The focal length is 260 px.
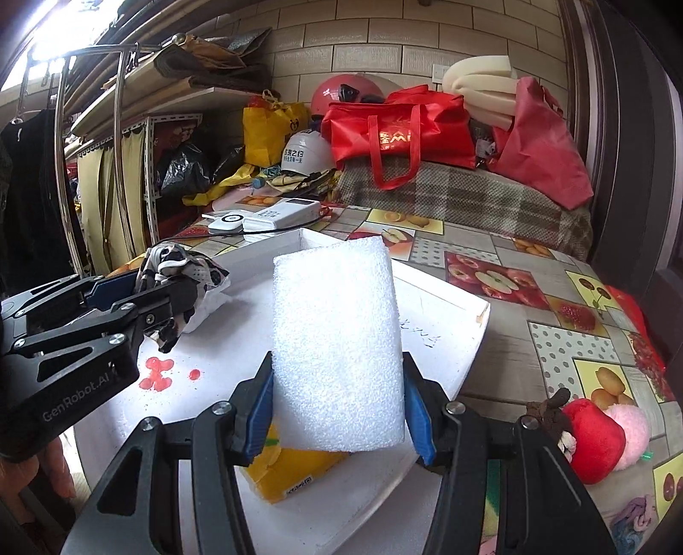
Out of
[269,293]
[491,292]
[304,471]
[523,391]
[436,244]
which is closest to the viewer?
[304,471]

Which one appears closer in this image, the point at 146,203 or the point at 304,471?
the point at 304,471

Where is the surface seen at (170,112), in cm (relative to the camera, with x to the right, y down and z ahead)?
(-65.1, -68.5, 69.4)

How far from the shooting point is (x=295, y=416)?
9.1 cm

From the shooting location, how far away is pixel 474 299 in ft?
0.708

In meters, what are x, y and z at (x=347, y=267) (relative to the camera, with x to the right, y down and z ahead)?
(0.004, -0.009, 0.111)

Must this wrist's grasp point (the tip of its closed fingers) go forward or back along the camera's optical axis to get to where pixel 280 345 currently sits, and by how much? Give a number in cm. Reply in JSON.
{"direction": "back", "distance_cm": 2.6}

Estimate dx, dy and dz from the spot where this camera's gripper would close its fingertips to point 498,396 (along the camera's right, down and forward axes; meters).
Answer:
(0.126, 0.049, 0.040)

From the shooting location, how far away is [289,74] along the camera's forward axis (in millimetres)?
807

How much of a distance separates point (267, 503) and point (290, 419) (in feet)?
0.218

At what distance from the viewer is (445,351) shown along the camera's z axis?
209mm

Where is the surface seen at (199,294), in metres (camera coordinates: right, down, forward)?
(-0.079, 0.003, 0.136)

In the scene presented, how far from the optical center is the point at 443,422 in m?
0.069

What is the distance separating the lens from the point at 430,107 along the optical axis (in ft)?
1.645

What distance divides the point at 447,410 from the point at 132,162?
3.880 ft

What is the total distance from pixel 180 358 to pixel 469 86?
822 mm

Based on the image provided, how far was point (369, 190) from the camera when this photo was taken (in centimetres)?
65.5

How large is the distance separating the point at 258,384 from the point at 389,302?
58mm

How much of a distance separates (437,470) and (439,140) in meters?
0.630

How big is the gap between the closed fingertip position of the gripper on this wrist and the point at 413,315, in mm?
141

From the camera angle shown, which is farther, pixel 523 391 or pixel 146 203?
pixel 146 203

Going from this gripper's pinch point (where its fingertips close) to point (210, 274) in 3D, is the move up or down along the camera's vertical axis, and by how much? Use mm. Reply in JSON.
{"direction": "up", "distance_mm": 45}

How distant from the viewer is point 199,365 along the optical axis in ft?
0.588

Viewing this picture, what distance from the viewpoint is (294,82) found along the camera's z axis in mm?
823

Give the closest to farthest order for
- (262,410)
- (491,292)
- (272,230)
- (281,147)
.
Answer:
1. (262,410)
2. (491,292)
3. (272,230)
4. (281,147)

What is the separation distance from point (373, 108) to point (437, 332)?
59.9 cm

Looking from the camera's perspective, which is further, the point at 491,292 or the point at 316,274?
the point at 491,292
